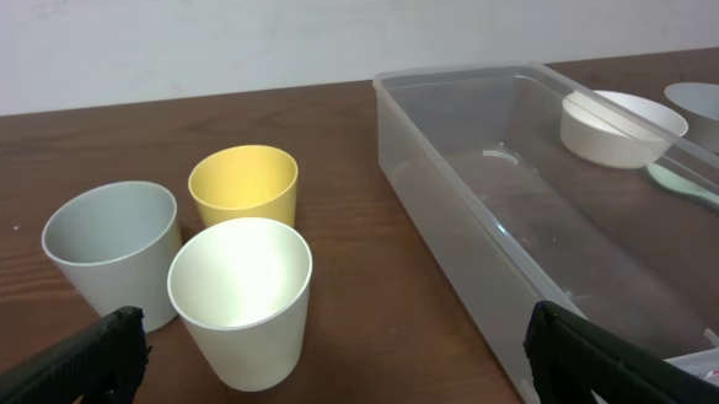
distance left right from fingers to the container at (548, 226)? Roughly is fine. With respect to the gripper tips, the lateral displacement of the container at (548, 226) is 8 in right.
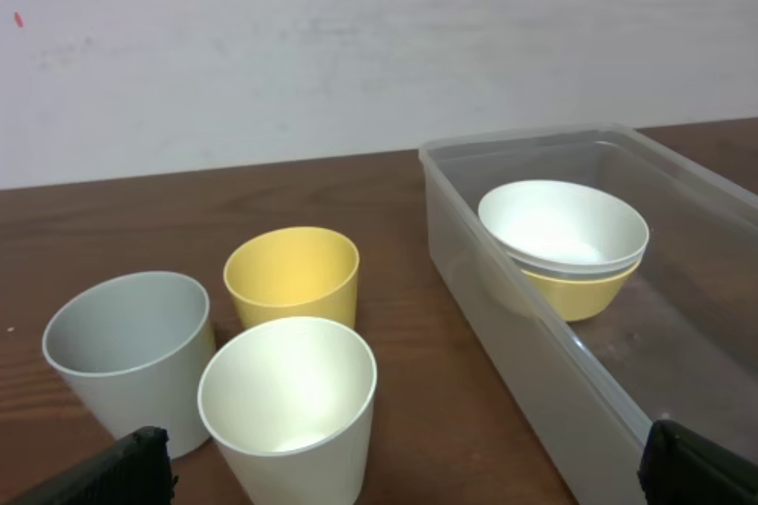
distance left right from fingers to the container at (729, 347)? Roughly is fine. With respect to the gripper tips, the lateral displacement of the container at (729, 347) is 9 in right.
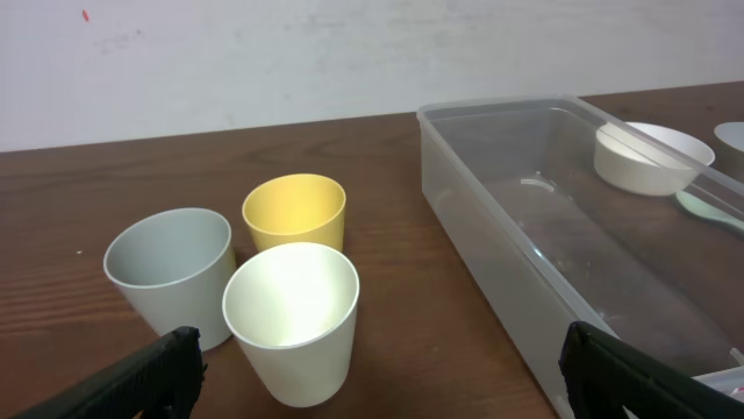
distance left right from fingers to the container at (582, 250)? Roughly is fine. With respect to the gripper tips, the lateral displacement of the container at (582, 250) is 8 in right.
